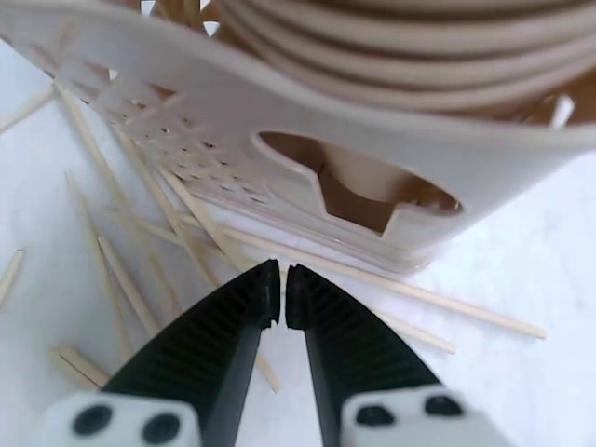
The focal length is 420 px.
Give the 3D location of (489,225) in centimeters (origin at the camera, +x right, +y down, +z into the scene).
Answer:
(9.2, 0.1, 21.5)

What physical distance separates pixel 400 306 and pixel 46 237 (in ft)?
0.666

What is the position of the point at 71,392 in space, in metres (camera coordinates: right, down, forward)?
(-0.122, 0.087, 0.217)

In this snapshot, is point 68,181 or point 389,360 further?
point 68,181

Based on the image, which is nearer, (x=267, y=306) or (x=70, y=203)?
(x=267, y=306)

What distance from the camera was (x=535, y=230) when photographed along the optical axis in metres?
0.212

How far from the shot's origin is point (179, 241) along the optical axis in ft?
0.759

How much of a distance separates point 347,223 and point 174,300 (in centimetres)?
11.3

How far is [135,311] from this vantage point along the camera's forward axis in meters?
0.225

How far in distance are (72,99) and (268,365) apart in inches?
8.10

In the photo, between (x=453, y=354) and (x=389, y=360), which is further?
(x=453, y=354)

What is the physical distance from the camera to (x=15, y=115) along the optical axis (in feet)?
0.884

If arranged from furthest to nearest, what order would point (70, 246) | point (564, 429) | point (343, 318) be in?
1. point (70, 246)
2. point (564, 429)
3. point (343, 318)

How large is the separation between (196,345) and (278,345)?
12.0 cm

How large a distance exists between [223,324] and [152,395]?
26 mm

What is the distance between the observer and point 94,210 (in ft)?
0.800

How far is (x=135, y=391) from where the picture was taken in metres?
0.083

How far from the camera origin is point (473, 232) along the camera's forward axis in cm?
21.5

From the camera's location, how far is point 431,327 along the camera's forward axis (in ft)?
0.676

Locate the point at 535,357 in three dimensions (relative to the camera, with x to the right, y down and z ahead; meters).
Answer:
(0.107, 0.062, 0.197)

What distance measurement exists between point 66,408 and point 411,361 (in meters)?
0.068

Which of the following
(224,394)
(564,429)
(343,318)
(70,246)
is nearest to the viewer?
(224,394)

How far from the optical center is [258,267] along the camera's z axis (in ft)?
0.441
